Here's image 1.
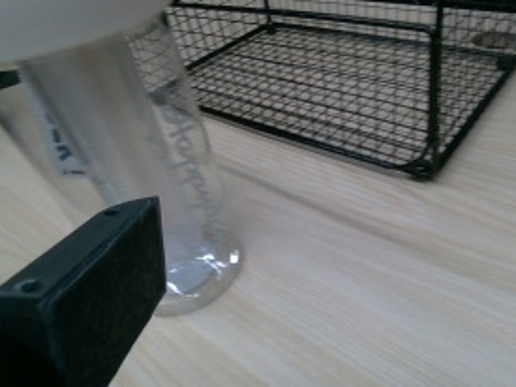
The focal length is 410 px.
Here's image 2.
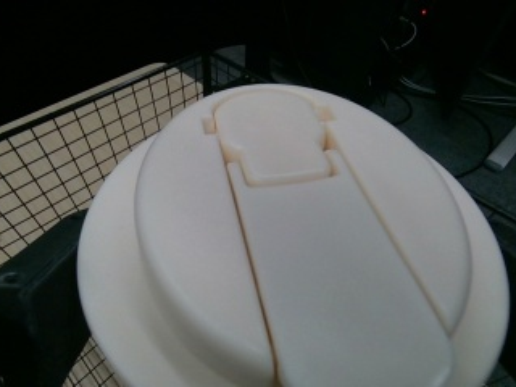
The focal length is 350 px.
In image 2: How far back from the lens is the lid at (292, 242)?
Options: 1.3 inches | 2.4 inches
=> 2.4 inches
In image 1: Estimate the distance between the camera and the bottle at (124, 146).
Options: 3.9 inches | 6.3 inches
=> 6.3 inches
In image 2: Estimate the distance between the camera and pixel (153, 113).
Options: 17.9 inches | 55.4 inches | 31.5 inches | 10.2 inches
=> 17.9 inches
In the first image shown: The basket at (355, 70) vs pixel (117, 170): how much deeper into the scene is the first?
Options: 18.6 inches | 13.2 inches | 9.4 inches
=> 9.4 inches
